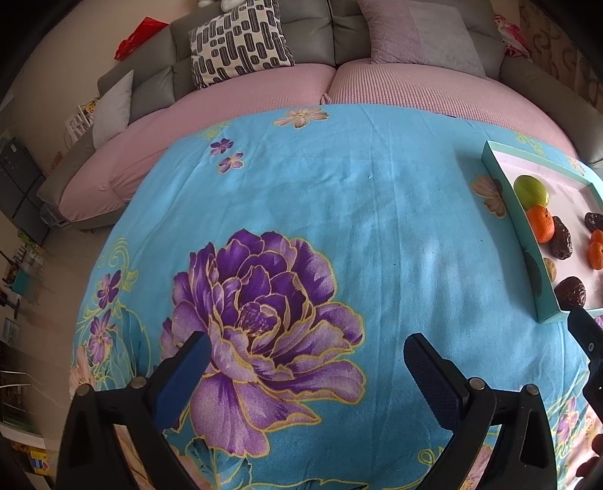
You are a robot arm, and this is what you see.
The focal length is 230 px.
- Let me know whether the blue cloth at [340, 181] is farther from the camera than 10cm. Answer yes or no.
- yes
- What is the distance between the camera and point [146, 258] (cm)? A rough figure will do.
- 22cm.
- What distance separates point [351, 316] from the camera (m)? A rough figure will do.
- The camera is 0.16m from point [351, 316].
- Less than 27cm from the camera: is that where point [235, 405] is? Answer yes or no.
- yes
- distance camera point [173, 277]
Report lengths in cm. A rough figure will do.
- Its depth is about 20cm.
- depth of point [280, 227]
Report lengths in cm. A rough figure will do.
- Around 21cm.
